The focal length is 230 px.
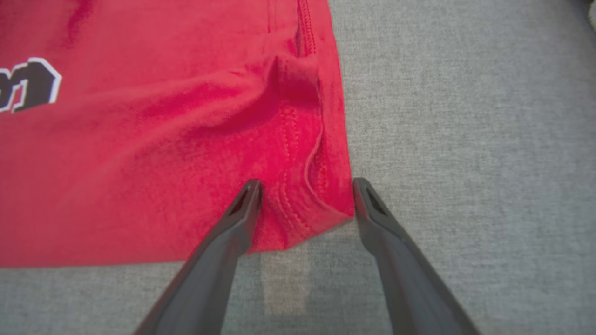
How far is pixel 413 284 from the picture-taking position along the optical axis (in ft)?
0.203

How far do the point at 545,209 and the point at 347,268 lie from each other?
0.288ft

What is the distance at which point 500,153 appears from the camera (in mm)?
100

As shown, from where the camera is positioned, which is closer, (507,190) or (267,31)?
(507,190)

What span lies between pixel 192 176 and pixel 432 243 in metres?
0.106

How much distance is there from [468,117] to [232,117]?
0.361 ft

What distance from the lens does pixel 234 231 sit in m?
0.076

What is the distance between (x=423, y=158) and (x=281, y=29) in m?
0.097

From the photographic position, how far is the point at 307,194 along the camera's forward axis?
9.6cm

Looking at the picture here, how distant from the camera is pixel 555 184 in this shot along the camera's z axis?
0.095 metres

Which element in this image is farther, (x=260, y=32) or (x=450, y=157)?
(x=260, y=32)

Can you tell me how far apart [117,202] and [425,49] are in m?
0.168

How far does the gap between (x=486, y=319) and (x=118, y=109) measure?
186mm

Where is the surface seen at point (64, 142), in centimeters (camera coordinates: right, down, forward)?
(-12.0, -1.2, 11.2)

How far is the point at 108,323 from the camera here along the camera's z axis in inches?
3.65

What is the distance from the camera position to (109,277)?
9.7 centimetres

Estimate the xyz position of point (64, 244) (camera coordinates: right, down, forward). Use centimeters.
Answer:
(-10.7, 3.6, 10.0)

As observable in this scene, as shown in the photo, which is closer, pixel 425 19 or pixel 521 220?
pixel 521 220

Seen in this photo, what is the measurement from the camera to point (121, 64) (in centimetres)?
12.3

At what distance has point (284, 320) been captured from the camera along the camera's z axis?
8.8 centimetres

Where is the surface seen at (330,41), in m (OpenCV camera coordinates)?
(0.017, -0.065, 0.119)
